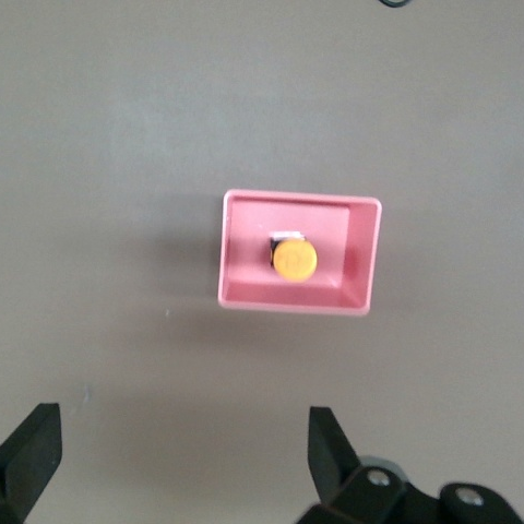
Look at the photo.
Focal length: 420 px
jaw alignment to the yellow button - right: 0.08 m / up: 0.04 m
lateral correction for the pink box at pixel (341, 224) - right
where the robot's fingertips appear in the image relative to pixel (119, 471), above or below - above
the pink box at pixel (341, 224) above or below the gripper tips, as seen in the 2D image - above
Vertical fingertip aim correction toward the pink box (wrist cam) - up
